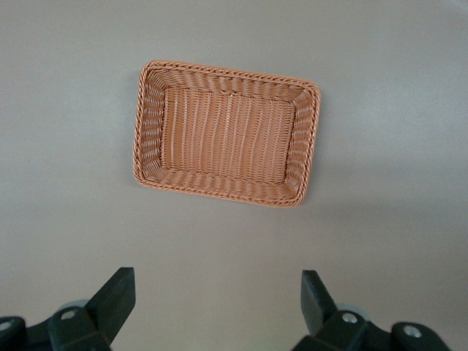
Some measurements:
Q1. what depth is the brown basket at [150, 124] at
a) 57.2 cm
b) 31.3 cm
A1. a

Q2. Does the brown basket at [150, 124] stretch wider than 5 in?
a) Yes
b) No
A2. a

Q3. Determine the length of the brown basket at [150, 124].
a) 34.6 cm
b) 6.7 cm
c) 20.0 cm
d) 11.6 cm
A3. a

